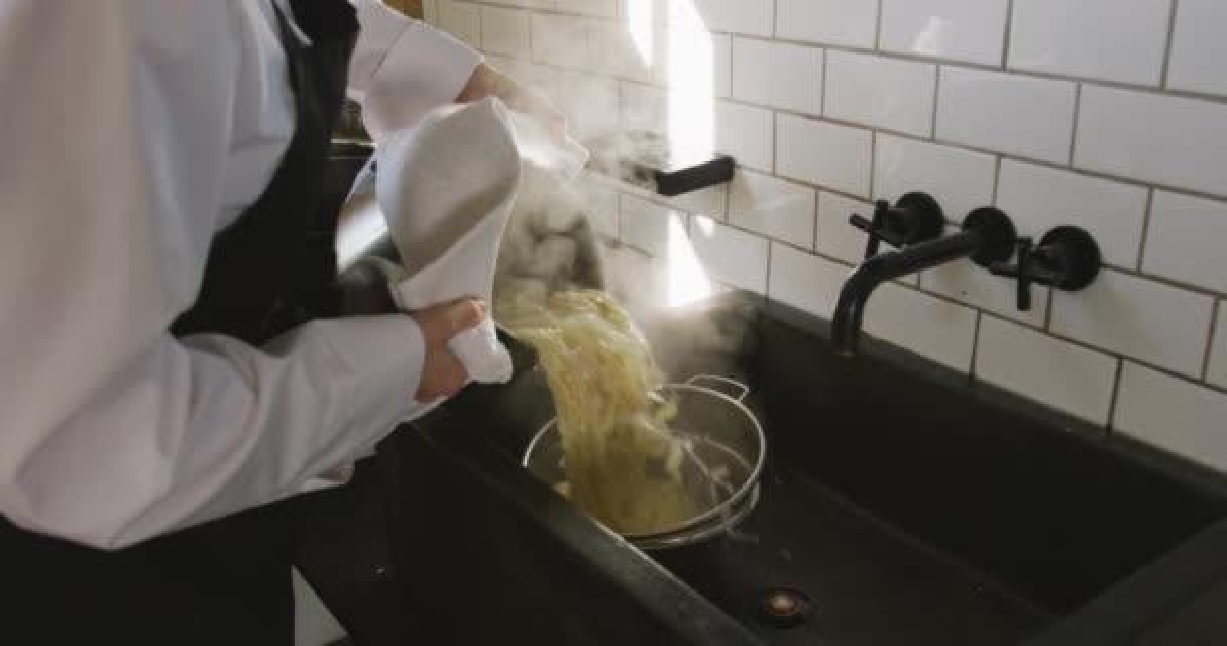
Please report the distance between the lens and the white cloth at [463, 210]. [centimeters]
155.4

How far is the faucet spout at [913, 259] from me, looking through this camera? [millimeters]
1631

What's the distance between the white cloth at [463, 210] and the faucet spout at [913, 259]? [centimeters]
43.7

